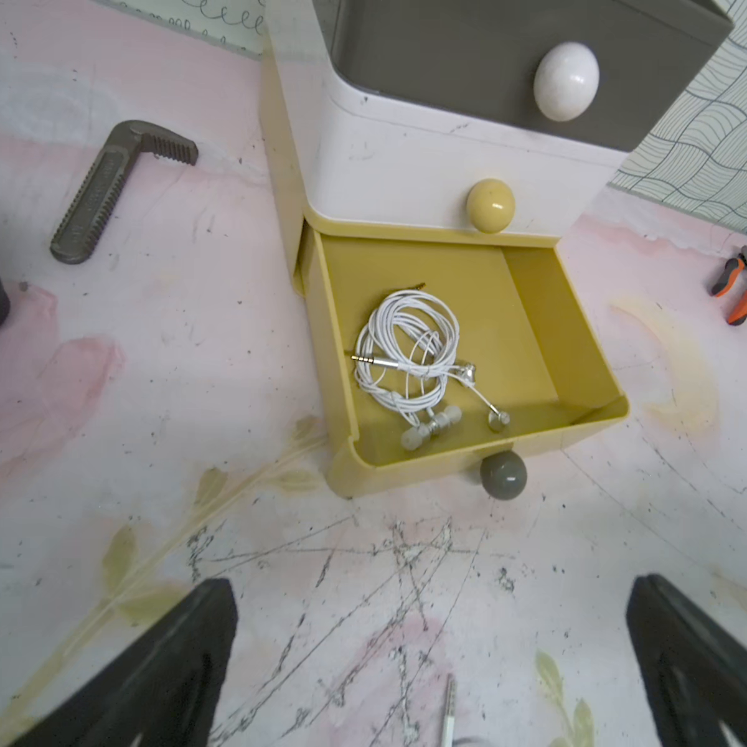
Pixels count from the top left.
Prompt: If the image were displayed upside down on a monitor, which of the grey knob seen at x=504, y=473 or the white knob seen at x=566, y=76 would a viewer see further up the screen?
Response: The grey knob

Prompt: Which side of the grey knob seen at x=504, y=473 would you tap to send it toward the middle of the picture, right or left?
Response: Right

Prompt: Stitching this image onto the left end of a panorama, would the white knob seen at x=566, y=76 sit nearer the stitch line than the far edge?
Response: Yes

